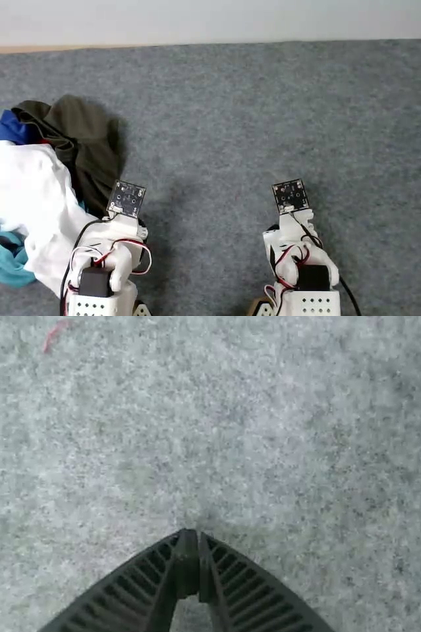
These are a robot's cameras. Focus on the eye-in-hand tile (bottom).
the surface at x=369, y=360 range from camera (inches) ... 5.9
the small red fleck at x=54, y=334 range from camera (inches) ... 5.5
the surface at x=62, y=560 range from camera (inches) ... 5.3
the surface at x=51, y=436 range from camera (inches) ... 5.4
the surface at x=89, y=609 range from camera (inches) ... 3.8
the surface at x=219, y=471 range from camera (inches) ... 5.5
